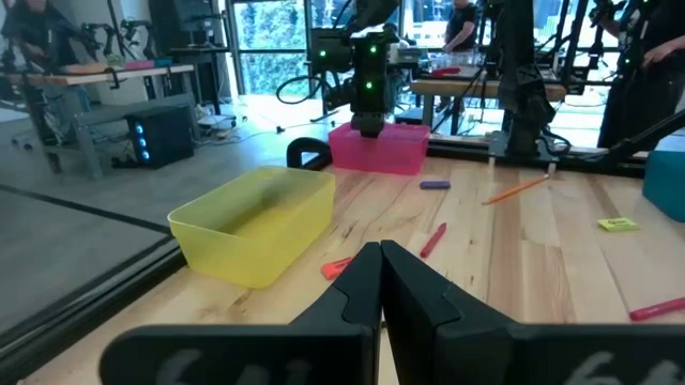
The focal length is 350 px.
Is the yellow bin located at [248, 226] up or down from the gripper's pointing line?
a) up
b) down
b
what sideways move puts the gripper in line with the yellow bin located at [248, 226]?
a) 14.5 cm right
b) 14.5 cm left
b
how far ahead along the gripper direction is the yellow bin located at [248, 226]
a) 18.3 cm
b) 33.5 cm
b
